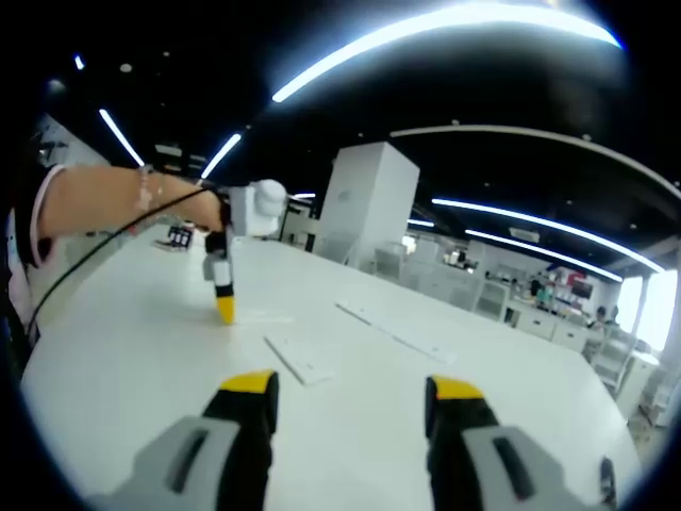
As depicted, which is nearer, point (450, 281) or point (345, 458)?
point (345, 458)

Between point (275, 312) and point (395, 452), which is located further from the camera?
point (275, 312)

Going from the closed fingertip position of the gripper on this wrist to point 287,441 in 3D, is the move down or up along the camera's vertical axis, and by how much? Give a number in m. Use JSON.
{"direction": "down", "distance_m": 0.072}

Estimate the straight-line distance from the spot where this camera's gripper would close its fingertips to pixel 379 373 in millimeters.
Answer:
167

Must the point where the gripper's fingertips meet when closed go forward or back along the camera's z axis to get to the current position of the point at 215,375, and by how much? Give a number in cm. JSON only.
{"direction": "forward", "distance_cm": 4.7}

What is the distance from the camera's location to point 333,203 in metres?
3.541

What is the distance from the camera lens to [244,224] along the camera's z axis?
25.0 centimetres

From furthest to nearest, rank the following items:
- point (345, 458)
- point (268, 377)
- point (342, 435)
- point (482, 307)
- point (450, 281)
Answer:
point (482, 307) > point (450, 281) > point (342, 435) > point (345, 458) > point (268, 377)

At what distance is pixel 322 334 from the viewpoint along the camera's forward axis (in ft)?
1.159

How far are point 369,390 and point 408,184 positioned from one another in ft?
12.546

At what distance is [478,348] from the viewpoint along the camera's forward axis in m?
0.435

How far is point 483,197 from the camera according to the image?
3832 mm

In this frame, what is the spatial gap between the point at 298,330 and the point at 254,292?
18.3 cm

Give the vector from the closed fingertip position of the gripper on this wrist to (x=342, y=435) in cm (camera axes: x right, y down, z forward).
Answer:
(-1.6, 8.0, 2.3)

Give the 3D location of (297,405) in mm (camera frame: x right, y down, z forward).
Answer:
(-47, 121, 176)

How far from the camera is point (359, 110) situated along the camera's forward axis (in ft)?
7.956

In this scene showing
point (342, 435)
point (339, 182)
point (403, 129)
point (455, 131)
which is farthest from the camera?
point (339, 182)

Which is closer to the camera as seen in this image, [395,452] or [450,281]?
[395,452]

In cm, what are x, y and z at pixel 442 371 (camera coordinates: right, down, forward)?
(14.9, 15.5, 30.7)

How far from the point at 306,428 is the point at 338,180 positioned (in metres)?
3.783

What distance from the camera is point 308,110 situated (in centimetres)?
259.1

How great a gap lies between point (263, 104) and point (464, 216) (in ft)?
16.743

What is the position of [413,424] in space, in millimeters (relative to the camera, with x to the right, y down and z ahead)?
(65, 150, 178)

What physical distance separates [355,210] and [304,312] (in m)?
2.945

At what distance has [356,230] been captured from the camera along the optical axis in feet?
10.281

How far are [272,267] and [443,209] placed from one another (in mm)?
5190

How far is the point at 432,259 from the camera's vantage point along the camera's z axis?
245.1 cm
